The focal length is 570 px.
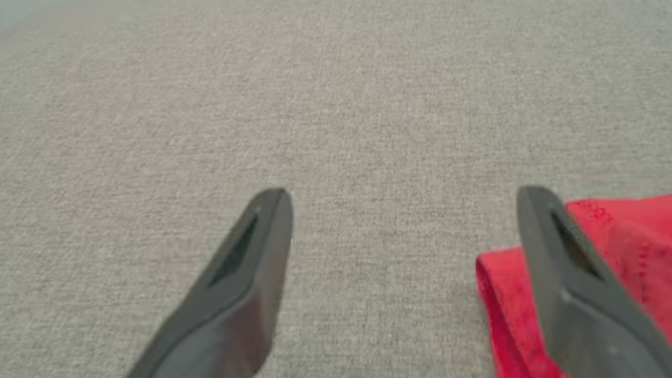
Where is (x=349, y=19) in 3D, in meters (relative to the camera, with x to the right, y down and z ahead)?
(0.008, -0.098, 0.327)

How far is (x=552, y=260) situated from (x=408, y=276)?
107 millimetres

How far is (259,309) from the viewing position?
84mm

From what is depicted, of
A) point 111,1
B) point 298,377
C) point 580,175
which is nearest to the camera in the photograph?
point 298,377

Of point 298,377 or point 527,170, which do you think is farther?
point 527,170

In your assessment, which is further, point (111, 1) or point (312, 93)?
point (111, 1)

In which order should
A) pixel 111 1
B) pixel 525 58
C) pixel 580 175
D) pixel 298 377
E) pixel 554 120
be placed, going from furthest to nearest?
pixel 111 1
pixel 525 58
pixel 554 120
pixel 580 175
pixel 298 377

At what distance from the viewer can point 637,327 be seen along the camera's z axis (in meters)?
0.068

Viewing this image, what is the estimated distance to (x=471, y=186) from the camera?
0.208 m

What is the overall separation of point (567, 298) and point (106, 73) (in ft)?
0.986

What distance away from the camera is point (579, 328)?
0.240 ft

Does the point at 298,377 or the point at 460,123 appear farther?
the point at 460,123

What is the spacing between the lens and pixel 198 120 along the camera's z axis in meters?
0.271

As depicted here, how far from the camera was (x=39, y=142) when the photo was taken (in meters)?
0.282

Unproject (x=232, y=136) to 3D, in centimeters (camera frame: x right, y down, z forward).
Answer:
(-4.4, -2.2, 25.6)

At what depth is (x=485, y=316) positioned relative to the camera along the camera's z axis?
17.1 centimetres

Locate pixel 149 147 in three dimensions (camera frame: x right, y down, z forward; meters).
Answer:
(-0.080, -0.018, 0.262)

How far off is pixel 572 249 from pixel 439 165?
0.136 metres

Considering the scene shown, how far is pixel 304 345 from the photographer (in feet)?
0.582

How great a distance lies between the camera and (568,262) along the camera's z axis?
81mm

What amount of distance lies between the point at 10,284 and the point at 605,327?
8.24 inches

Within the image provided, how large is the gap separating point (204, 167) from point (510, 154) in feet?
0.409

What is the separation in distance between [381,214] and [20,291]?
127 millimetres
